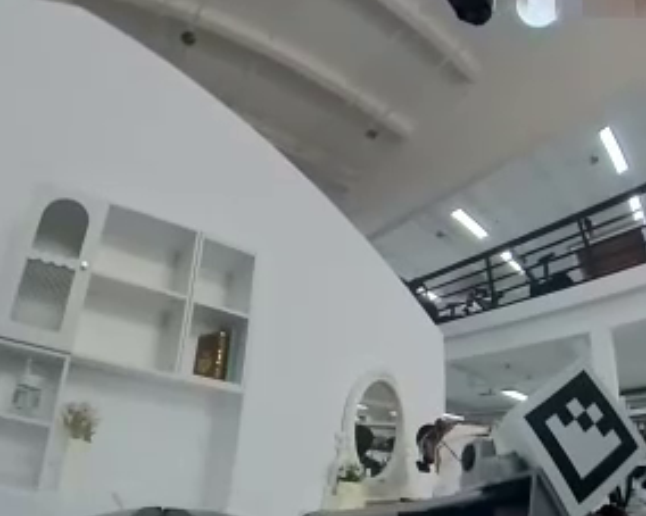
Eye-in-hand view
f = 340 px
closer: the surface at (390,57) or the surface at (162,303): The surface at (162,303).
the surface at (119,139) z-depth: 164 cm.
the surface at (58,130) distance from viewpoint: 143 cm.
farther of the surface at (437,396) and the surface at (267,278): The surface at (437,396).
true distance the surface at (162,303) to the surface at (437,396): 221 cm.
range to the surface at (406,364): 248 cm.
